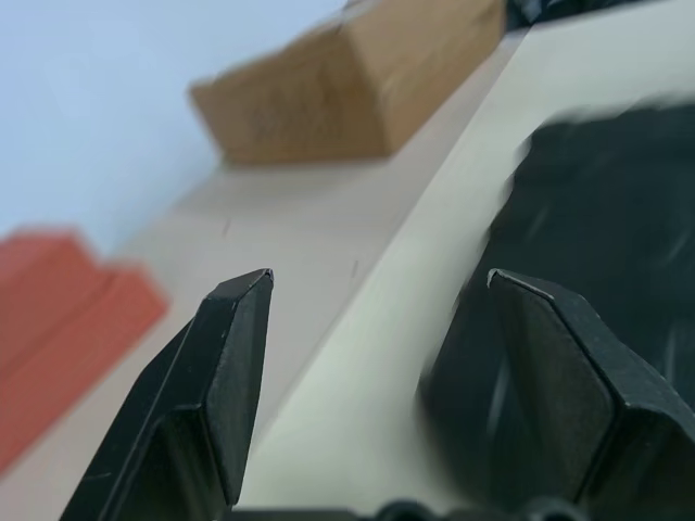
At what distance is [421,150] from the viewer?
1.348 ft

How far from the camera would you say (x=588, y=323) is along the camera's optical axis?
2.79 inches

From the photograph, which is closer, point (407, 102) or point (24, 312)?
point (24, 312)

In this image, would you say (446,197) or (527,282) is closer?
(527,282)

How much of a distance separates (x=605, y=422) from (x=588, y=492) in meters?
0.013

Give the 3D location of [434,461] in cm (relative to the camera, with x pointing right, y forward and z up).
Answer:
(3.4, 16.5, -7.7)

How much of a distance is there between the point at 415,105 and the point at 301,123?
0.141 m

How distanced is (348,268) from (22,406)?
234 mm

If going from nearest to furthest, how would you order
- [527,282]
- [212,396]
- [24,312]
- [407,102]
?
[212,396], [527,282], [24,312], [407,102]

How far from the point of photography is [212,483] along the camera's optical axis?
6.5 cm

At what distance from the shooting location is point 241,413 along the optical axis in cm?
7.3

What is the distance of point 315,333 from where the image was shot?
245 mm

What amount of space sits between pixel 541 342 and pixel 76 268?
322mm

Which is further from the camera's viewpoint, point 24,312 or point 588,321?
point 24,312

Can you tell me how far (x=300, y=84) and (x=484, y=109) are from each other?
0.202 metres

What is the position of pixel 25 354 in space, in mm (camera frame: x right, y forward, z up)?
(-214, 282, -61)

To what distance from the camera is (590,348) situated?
0.066 meters

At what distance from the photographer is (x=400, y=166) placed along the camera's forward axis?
398 millimetres

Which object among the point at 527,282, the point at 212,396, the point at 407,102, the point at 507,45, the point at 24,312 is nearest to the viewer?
the point at 212,396

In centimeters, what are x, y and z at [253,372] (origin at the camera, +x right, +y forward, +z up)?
(-1.8, 8.1, -2.1)

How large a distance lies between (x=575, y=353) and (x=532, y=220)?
17.9 centimetres

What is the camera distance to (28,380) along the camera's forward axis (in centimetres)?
28.4

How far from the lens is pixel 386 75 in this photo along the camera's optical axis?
0.426 m
